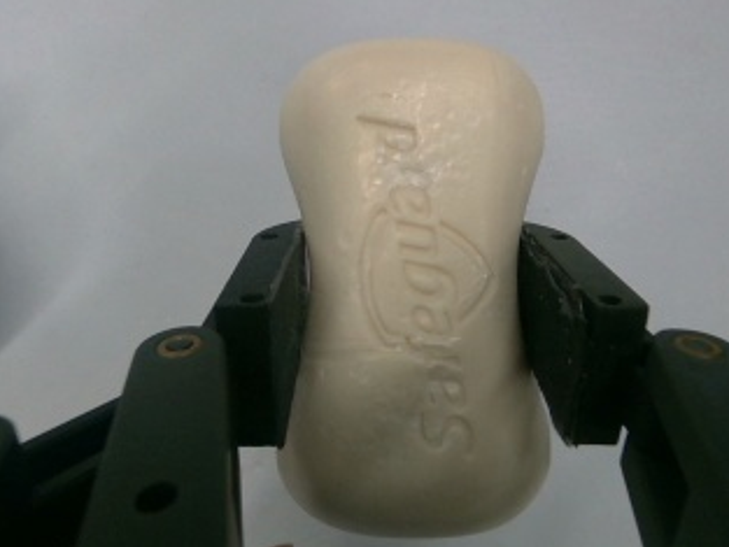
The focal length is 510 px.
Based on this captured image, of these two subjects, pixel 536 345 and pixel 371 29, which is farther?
pixel 371 29

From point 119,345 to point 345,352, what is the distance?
11.8 cm

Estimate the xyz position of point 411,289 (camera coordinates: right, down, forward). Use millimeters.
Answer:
(8, 3, 81)

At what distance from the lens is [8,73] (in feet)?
0.60

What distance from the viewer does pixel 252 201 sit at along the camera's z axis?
0.575 feet

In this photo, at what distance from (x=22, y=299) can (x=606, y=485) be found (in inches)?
8.04

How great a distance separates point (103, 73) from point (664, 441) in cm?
20.0

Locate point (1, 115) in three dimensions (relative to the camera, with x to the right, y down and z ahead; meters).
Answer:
(-0.128, -0.056, 0.180)

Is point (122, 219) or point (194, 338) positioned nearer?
point (194, 338)

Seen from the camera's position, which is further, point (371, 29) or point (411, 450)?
point (371, 29)

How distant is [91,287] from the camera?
0.17 metres

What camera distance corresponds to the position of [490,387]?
8.2cm

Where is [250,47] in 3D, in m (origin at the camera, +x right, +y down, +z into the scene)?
(-0.041, -0.082, 0.183)

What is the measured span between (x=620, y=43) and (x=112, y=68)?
0.18m

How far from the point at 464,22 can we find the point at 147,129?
0.397ft

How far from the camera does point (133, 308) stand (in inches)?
6.71

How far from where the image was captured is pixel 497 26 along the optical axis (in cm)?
18.4

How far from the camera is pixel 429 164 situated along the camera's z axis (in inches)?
3.13

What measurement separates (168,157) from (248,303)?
125mm

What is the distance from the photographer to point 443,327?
0.08m

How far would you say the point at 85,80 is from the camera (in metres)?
0.18
